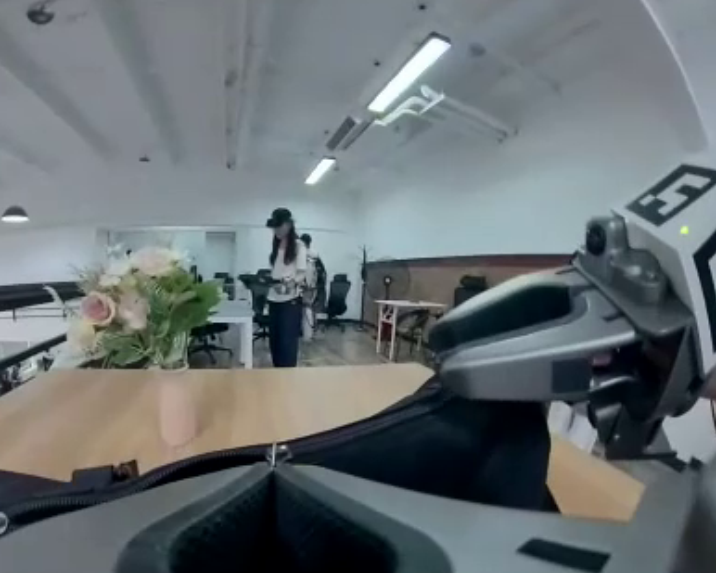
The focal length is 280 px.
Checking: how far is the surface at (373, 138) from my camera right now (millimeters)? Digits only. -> 4244
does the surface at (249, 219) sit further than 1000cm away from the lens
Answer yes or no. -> no
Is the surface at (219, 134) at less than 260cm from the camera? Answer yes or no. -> no
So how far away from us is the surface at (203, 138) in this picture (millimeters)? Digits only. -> 4233
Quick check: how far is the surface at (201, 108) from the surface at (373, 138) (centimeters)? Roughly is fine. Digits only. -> 260
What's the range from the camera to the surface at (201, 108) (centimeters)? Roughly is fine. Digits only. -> 343
